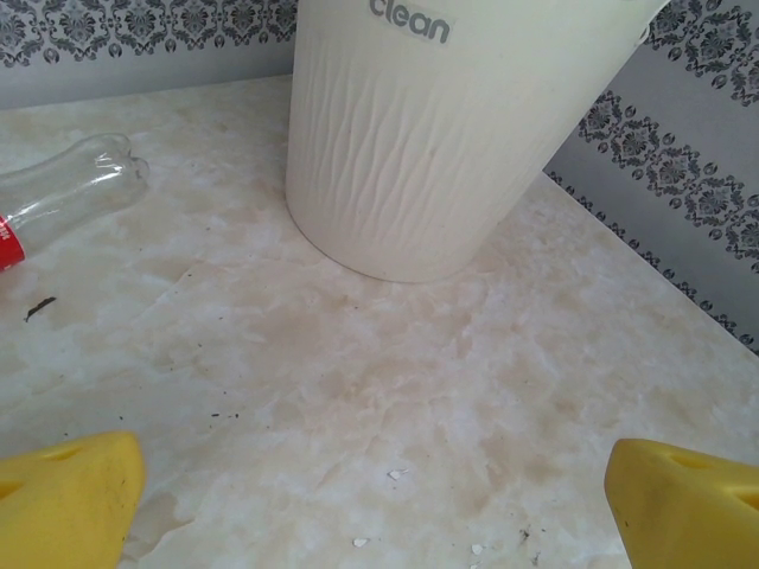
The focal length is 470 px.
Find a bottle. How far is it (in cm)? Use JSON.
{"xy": [96, 178], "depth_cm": 37.0}
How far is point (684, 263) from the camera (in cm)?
61.2
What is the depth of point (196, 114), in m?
0.521
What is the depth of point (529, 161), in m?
0.342
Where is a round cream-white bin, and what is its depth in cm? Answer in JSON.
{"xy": [433, 107], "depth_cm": 30.4}
